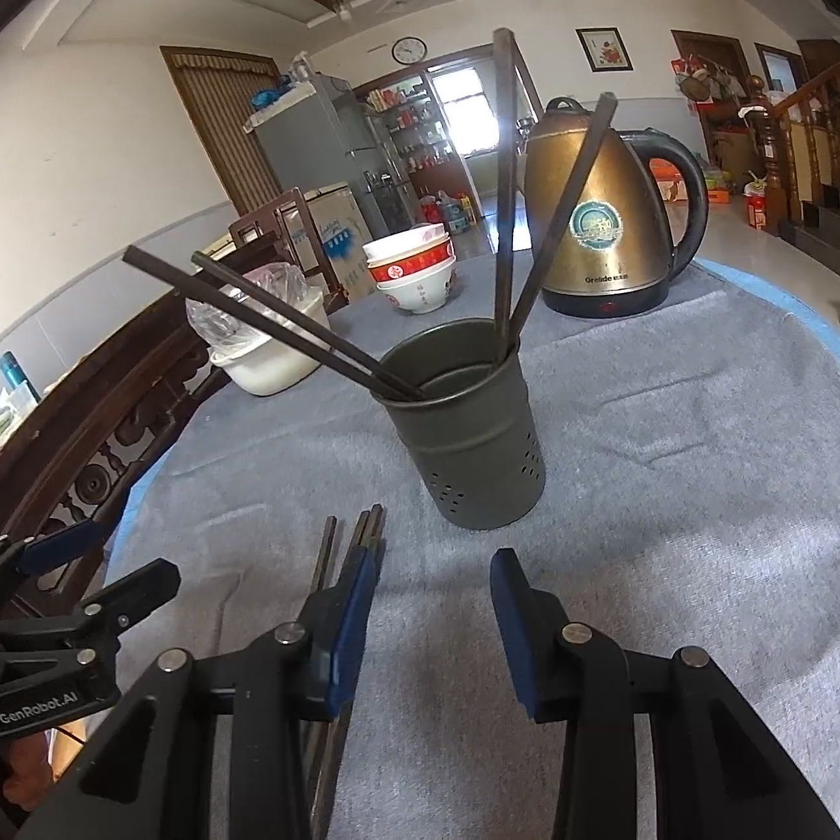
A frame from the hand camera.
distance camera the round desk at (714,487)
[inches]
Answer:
7.7 in or so.
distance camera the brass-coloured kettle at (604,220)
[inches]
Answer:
12.1 in or so.
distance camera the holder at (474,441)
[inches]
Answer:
7.6 in or so.
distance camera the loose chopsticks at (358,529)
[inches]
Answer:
10.1 in or so.
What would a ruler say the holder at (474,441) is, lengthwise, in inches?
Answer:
About 4.9 in, I think.
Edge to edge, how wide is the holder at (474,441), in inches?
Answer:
I'd estimate 2.7 in.
